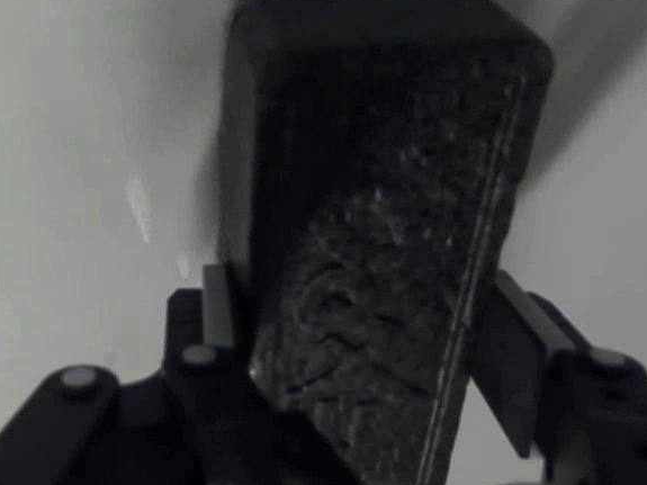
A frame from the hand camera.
please estimate depth for the point at (183, 27)
[centimetres] A rough figure will do. Say it as you would aloud. Answer: Fourteen centimetres.
Depth-wise, which is further back, the point at (500, 201) or the point at (95, 432)? Answer: The point at (500, 201).
What is the depth value of the point at (311, 224) (centimetres)? A rough figure will do. Say it as you would aloud. Answer: Fourteen centimetres.
Give me the range from the camera to the point at (438, 366). [centimetres] A rough figure will do. Say it as you would aloud. Answer: Sixteen centimetres.
Between the point at (438, 366) and the point at (500, 201), how far is it (centimetres)? A rough figure will do. Say it as you would aloud. Answer: Four centimetres.
Estimate the true distance between the point at (311, 224) and the point at (581, 116). [centimetres] A rough figure will do. Say it as you would aloud. Answer: Eight centimetres.
Give me the depth of the point at (47, 217). [centimetres] A rough figure will do. Say it as you would aloud. Answer: Fifteen centimetres.
Along the viewing direction, how far away is the point at (581, 116) (centimetres)? A rough figure will do. Say it as you would aloud. Answer: Eighteen centimetres.
